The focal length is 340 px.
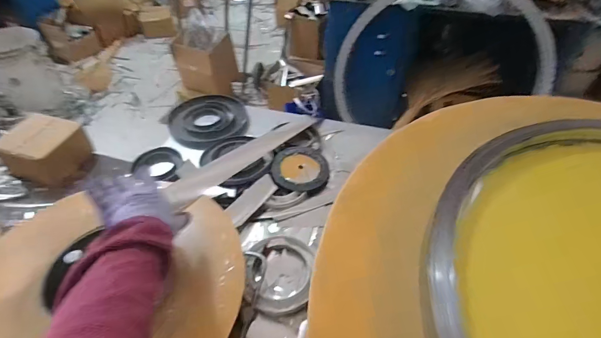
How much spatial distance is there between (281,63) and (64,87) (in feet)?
4.225

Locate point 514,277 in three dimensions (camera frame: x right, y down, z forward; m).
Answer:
(0.491, 0.250, 0.781)

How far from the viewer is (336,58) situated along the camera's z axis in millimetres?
1684

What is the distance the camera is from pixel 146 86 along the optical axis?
2247 millimetres

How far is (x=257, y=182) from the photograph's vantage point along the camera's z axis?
2.259 ft

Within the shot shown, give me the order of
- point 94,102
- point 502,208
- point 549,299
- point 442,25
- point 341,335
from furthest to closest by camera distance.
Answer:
point 94,102
point 442,25
point 502,208
point 549,299
point 341,335

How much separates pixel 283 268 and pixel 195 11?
64.54 inches

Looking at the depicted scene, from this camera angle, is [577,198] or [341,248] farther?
[577,198]

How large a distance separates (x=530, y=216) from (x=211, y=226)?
68.2cm

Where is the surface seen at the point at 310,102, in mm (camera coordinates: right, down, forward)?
(54, -352, 1803)

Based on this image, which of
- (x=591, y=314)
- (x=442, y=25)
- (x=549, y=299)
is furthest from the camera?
(x=442, y=25)

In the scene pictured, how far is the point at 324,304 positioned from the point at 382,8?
1.329m

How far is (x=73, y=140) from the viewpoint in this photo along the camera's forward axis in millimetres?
1456

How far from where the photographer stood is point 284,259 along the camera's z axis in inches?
23.08

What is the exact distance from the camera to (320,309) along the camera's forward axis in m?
0.462

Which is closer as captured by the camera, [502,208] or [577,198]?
[577,198]

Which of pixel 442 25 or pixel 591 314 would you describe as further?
pixel 442 25

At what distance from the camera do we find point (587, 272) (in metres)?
0.639

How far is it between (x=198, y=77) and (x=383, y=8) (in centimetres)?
97.6

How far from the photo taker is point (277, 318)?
20.29 inches

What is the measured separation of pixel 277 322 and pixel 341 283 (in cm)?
11.7

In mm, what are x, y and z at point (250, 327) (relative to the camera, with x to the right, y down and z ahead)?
(-73, 233, 499)

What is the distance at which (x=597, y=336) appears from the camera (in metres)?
0.622
